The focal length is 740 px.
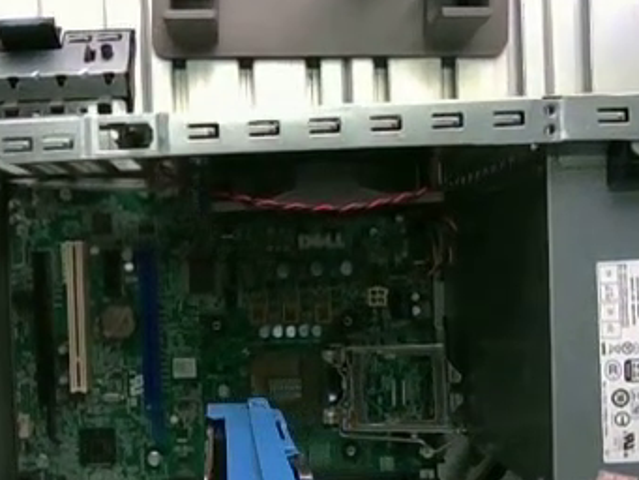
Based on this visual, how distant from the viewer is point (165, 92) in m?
0.44

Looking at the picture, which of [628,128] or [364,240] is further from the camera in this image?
[364,240]

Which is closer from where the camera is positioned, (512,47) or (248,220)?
(248,220)

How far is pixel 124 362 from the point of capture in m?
0.41

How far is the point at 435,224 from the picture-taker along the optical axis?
0.44 meters

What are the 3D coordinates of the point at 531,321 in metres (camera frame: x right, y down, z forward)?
(0.085, 0.034, 0.313)

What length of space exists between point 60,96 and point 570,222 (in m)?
0.21

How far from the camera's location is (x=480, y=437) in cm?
38.3

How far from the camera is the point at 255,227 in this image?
16.76 inches

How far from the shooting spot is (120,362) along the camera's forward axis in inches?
16.32

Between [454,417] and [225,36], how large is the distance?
0.25m

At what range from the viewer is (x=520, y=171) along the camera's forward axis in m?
0.32

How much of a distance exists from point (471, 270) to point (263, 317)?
11.5cm

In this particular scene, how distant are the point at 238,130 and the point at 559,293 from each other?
137 mm

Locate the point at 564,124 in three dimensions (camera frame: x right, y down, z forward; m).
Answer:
(0.087, -0.041, 0.282)

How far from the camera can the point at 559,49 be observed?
1.532ft

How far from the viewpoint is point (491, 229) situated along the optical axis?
1.183ft

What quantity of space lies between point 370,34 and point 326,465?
25.3 centimetres

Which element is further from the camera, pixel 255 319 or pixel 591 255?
pixel 255 319

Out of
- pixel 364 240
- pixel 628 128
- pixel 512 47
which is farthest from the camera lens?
pixel 512 47

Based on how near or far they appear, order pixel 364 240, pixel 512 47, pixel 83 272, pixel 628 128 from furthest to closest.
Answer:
pixel 512 47 → pixel 364 240 → pixel 83 272 → pixel 628 128

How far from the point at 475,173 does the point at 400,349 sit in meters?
0.11

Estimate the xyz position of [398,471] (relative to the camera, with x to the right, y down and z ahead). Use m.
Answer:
(0.045, 0.133, 0.429)
